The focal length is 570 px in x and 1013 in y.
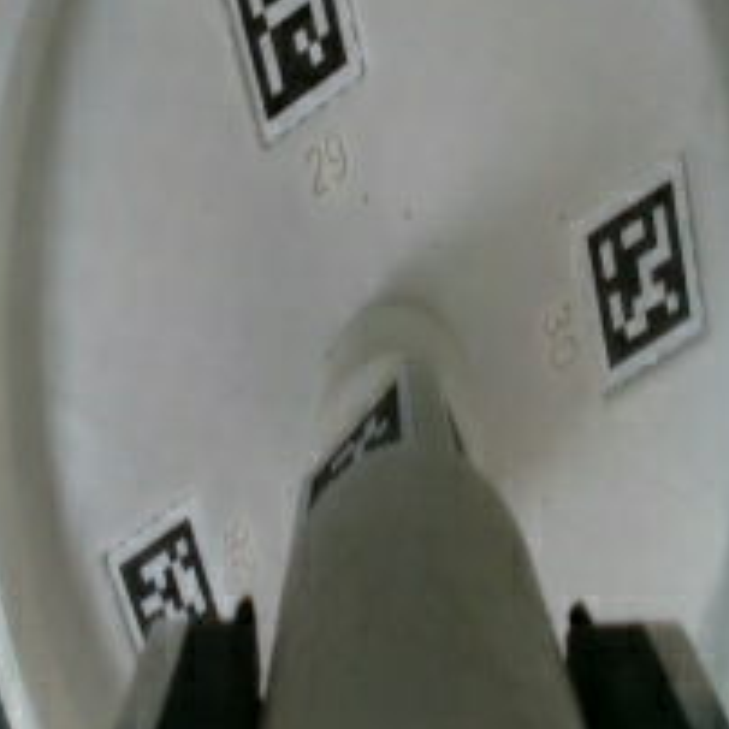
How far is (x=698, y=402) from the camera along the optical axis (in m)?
0.139

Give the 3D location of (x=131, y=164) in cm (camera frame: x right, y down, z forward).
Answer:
(-5.3, -2.6, 13.2)

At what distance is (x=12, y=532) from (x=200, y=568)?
0.143 feet

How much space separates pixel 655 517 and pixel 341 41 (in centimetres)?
10.2

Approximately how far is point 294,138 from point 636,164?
0.259 feet

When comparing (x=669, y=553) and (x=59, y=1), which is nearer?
(x=59, y=1)

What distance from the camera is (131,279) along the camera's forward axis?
0.448ft

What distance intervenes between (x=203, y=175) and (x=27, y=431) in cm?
5.6

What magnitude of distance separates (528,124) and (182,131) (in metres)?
0.079

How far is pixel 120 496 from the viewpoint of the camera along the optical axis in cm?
14.5

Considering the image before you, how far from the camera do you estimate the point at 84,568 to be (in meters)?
0.148

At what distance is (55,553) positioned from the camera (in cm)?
14.5

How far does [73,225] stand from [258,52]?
0.161 ft

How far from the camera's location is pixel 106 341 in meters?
0.139

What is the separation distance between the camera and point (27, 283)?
0.134 meters

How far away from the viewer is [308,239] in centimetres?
13.5

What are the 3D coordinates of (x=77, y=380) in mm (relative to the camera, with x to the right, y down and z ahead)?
(-70, 2, 140)

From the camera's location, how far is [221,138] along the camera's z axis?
131 millimetres

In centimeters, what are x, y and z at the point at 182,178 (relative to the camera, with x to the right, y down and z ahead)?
(-4.2, -2.4, 13.3)
